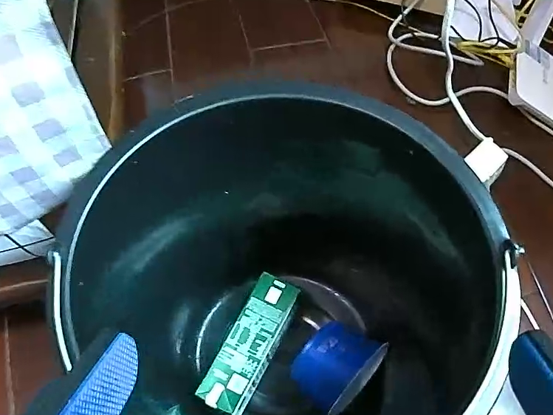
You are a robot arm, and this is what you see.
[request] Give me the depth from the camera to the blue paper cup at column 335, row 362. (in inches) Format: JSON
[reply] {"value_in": 13.5}
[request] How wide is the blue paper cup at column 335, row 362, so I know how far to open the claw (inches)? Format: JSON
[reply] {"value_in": 2.3}
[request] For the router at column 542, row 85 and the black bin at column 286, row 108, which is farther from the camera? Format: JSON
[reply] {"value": "router"}
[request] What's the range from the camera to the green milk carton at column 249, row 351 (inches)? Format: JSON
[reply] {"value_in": 14.4}
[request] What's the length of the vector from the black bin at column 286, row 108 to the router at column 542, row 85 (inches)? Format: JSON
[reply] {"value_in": 19.1}
